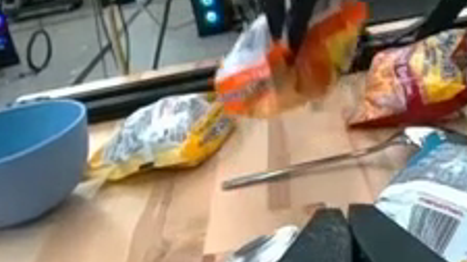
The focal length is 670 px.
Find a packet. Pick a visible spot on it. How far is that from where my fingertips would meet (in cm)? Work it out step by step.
Where the fingertips would meet: at (342, 234), depth ≈ 11.0 cm
Packet: at (175, 132), depth ≈ 57.7 cm
Forward = object depth − fingertip depth = 57.7 − 11.0 = 46.7 cm
Right of the fingertips ≈ -9.9 cm
Down from the fingertips ≈ -0.6 cm
Straight-line distance = √(forward² + right² + down²) = √(46.7² + (-9.9)² + (-0.6)²) = 47.7 cm
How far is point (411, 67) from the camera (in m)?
0.587
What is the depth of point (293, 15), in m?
0.456
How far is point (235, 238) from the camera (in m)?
0.463
